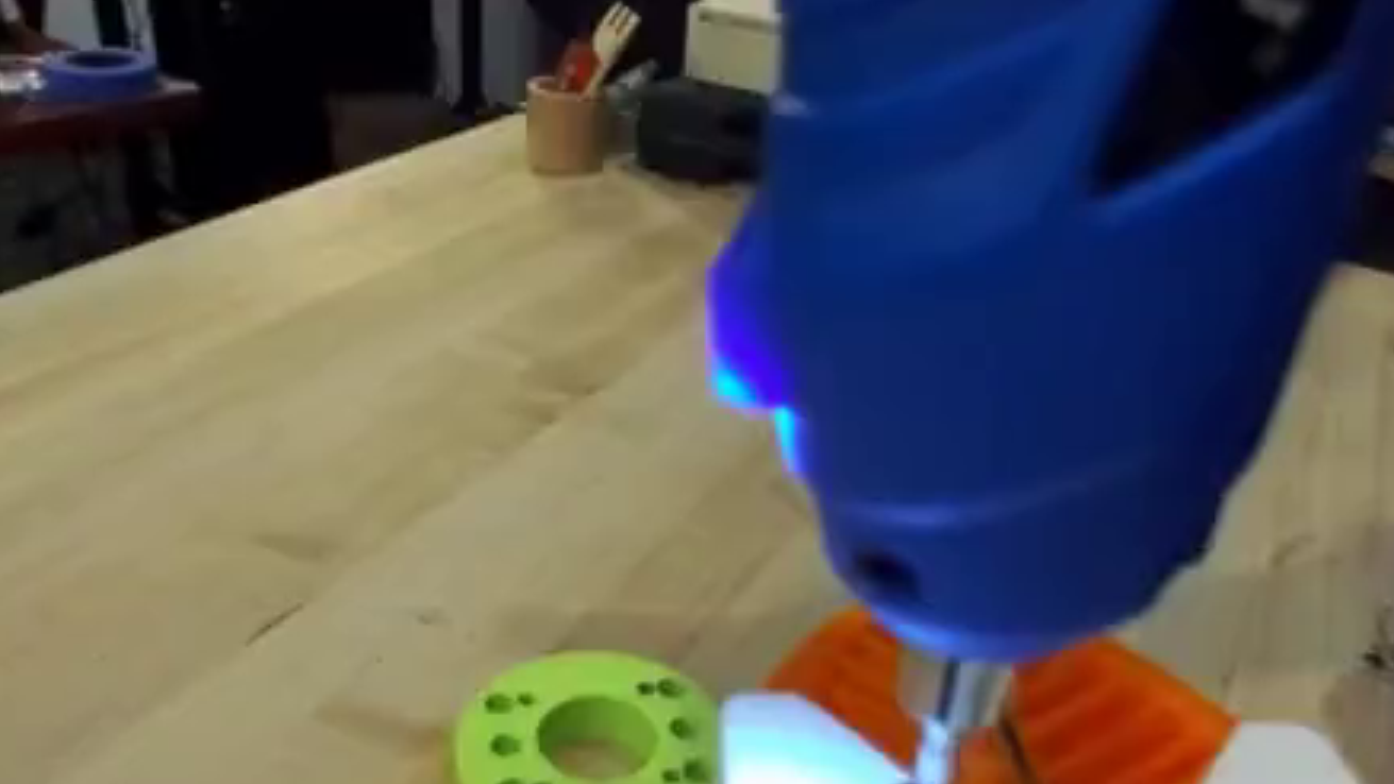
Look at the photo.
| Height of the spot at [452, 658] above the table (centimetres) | 0.0 |
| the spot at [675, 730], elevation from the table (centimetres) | 1.5 |
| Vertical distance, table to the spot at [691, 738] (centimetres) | 2.0 |
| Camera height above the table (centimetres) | 28.2 |
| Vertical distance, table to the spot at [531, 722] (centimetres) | 2.0 |
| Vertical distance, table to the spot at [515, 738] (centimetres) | 2.0 |
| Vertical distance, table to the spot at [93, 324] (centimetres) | 0.0 |
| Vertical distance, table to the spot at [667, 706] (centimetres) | 2.0 |
